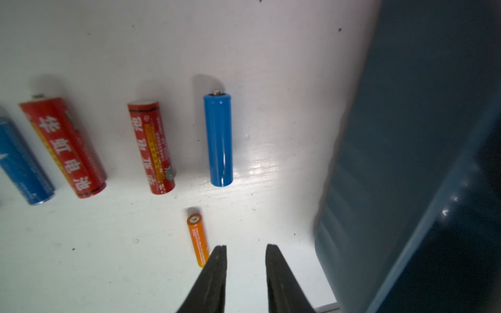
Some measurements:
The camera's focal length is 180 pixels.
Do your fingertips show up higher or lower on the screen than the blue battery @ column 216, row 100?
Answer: lower
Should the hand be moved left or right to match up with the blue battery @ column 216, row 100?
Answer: left
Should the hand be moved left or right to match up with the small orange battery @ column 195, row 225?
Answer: left
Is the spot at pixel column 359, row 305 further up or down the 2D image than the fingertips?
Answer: down
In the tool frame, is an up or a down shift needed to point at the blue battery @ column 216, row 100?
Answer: up
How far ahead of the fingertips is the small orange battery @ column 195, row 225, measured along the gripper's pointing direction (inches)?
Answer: 0.9 inches
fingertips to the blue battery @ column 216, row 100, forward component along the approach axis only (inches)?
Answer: 0.9 inches
